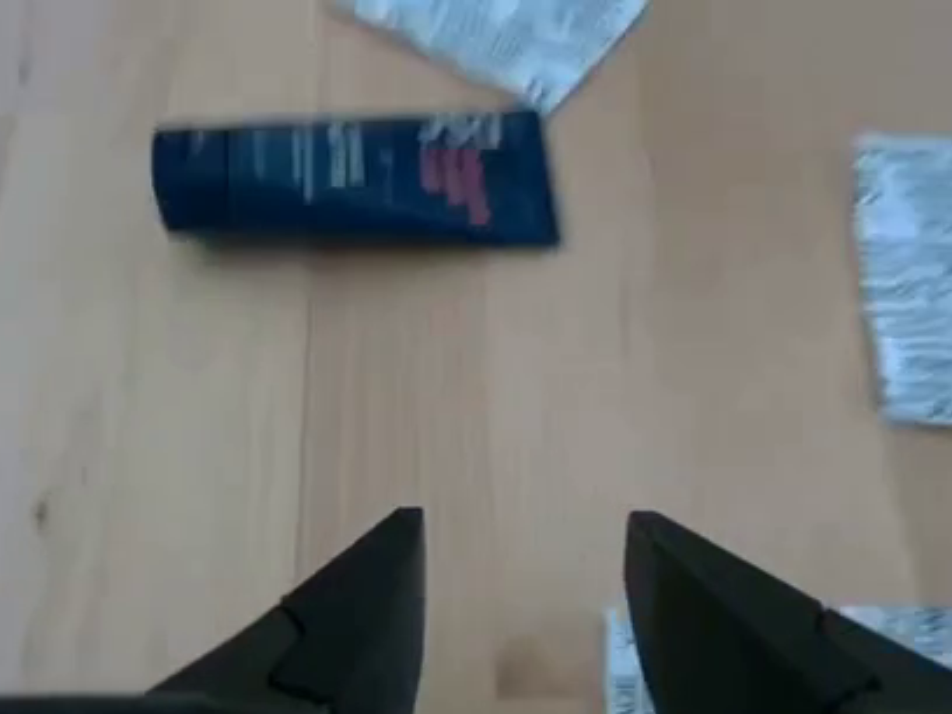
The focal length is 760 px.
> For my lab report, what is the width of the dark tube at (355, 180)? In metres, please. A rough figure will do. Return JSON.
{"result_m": 0.03}
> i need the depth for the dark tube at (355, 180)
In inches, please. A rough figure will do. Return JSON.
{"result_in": 8}
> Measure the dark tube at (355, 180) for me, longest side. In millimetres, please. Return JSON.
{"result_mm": 102}
